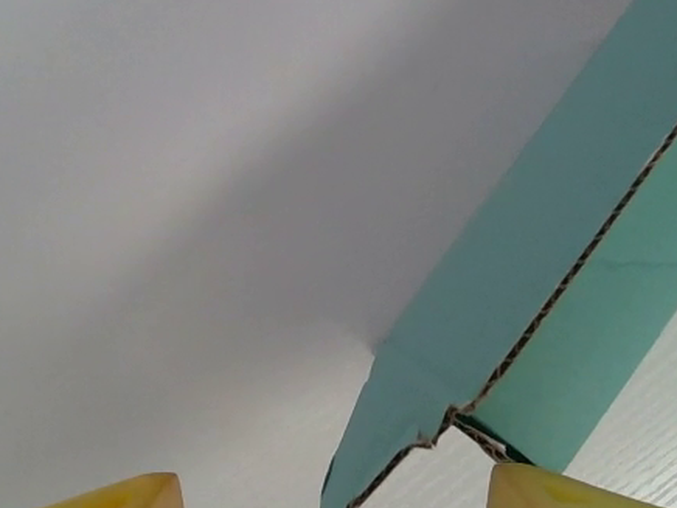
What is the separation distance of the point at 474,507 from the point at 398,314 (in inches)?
2.92

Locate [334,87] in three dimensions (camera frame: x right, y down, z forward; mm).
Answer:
(-2, -66, 246)

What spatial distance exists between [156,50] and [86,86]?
33 millimetres

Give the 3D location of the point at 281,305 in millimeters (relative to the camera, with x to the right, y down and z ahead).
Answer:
(-22, 20, 234)

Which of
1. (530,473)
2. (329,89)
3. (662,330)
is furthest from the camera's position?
(329,89)

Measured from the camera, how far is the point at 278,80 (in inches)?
9.78

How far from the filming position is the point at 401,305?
0.756ft

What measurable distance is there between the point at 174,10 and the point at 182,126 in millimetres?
52

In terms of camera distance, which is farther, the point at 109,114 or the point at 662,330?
the point at 109,114

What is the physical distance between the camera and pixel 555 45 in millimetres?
242

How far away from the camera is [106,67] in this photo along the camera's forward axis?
255 millimetres

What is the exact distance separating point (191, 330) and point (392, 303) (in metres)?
0.08

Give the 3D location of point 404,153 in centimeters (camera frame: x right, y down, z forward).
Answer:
(2.5, -3.9, 24.0)

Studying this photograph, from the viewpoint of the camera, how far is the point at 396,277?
232 mm

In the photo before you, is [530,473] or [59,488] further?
[59,488]

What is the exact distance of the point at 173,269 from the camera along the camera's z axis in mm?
239

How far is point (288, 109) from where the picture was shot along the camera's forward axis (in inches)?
9.69

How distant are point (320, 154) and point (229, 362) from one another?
3.49 inches

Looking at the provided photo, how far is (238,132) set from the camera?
0.25 m

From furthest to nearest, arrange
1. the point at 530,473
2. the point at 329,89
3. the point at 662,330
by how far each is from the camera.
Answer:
the point at 329,89
the point at 662,330
the point at 530,473

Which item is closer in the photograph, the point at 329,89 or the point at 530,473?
the point at 530,473

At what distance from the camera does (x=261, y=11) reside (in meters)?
0.25

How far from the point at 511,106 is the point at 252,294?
0.12 m
